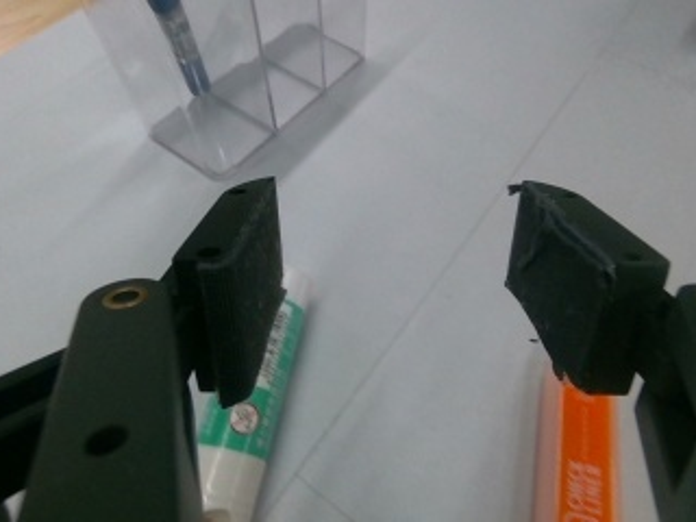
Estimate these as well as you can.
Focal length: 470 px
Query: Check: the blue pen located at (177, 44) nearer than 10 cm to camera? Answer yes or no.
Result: No.
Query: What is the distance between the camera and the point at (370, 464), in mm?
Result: Roughly 173 mm.
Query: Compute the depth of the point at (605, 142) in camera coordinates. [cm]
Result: Roughly 25.3 cm.
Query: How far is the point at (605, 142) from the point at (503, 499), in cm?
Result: Roughly 19.4 cm.
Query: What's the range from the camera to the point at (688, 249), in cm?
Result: Roughly 21.8 cm.
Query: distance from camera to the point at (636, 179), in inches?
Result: Roughly 9.4 in.
